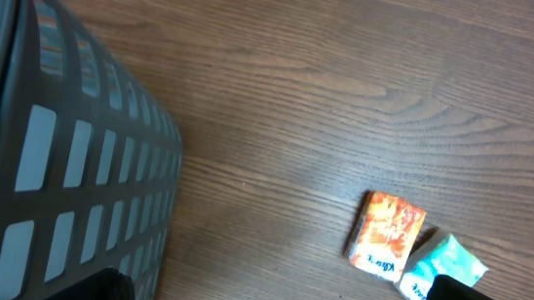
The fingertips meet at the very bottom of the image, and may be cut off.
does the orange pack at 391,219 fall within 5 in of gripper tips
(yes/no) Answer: No
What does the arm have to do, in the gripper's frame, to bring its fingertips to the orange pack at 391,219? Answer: 4.3 in to the right, 3.9 in down, 7.2 in forward
